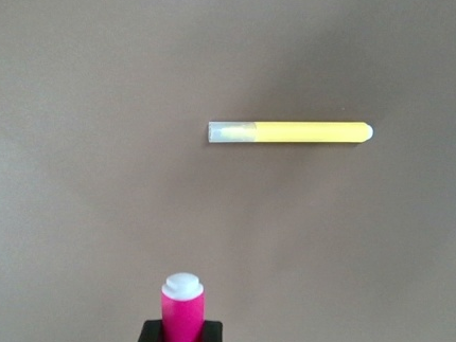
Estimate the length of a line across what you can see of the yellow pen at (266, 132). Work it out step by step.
Actual size ≈ 13.3 cm
Opposite edges: (208, 132), (372, 132)
Size in the image = 372 - 208 = 164 px
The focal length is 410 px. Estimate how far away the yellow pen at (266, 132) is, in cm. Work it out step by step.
Distance from the camera = focal length * actual size / size in the image = 410 * 13.3 / 164 = 33.2 cm
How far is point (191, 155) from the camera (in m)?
0.317
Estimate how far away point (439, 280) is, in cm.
39.1
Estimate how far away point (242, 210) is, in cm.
33.6
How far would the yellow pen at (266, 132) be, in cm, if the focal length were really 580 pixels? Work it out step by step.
Distance from the camera = focal length * actual size / size in the image = 580 * 13.3 / 164 = 47.0 cm
